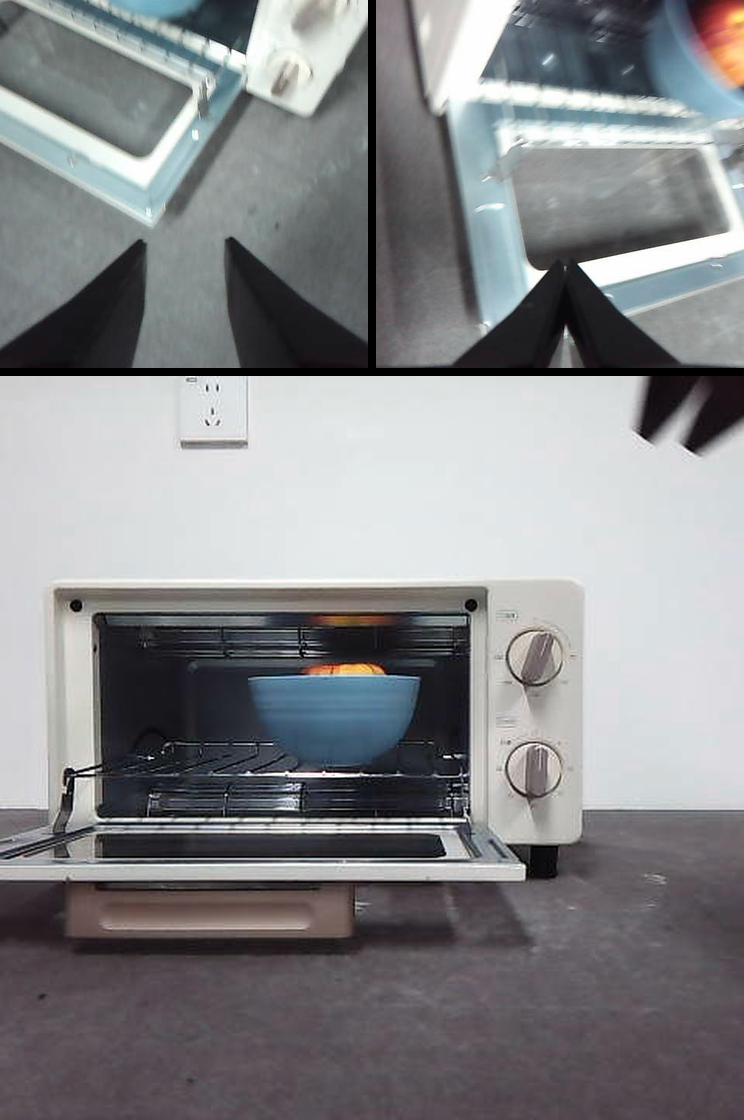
Which way, and how far, should the hand shift sideways to be centered on the bowl at pixel (160, 0), in mm? Answer in JSON. Use signs: + is right. Answer: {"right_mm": -18}
How far forward until the jaws are level with the bowl at pixel (160, 0), in mm? Answer in JSON. Answer: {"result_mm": 212}
